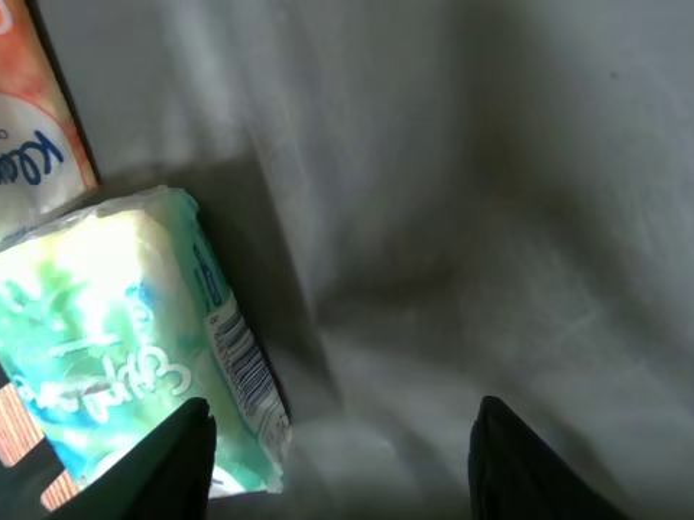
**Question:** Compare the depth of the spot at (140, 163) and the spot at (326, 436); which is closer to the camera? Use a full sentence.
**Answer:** Of the spot at (140, 163) and the spot at (326, 436), the one in front from the camera's view is the spot at (140, 163).

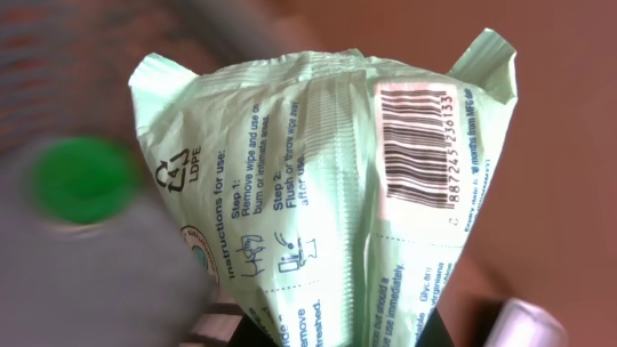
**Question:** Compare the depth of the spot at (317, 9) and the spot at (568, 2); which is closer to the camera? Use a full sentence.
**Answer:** Of the spot at (317, 9) and the spot at (568, 2), the one in front from the camera's view is the spot at (568, 2).

